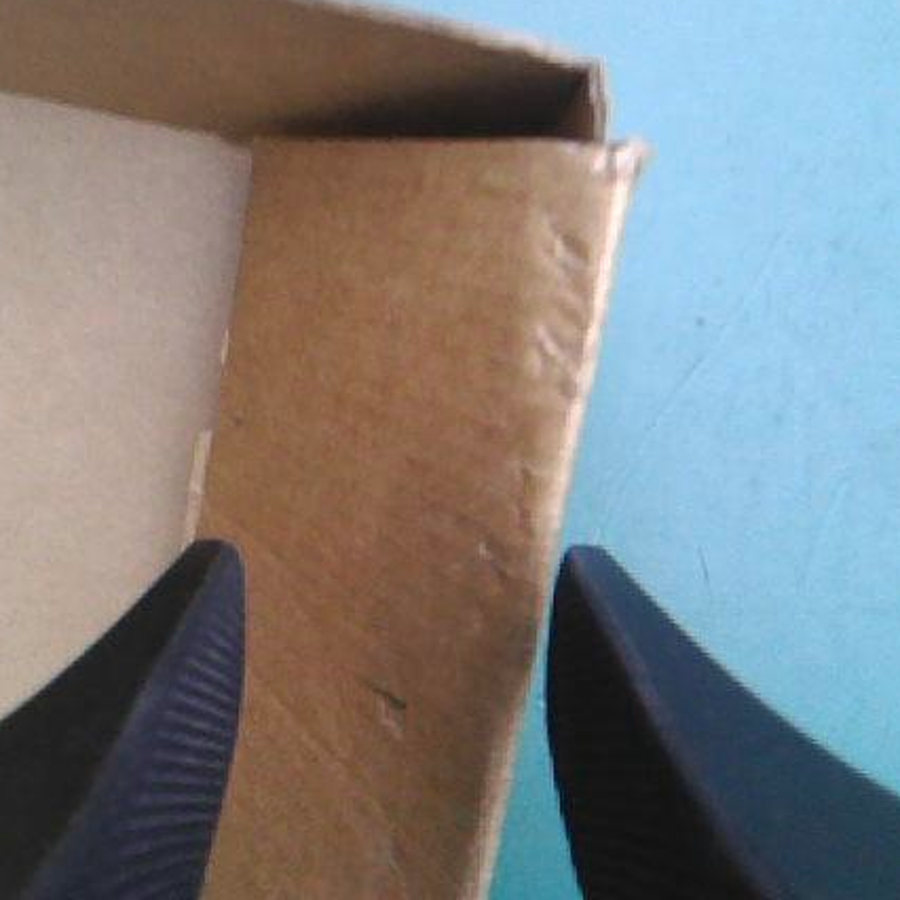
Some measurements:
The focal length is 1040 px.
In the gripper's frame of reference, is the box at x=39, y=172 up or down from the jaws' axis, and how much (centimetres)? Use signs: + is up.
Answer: 2.7
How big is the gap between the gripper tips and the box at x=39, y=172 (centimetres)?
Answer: 15.1
